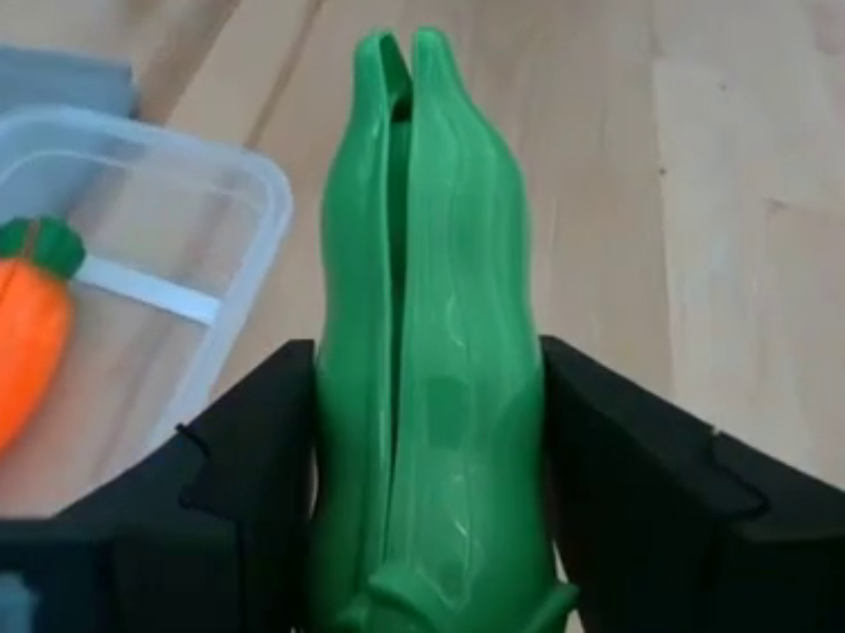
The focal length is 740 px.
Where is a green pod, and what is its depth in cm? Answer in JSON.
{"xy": [432, 568], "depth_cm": 7.4}
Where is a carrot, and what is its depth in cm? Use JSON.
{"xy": [1, 337], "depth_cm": 22.8}
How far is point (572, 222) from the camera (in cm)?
31.3
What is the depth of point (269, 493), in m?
0.069
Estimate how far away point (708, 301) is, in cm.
28.7
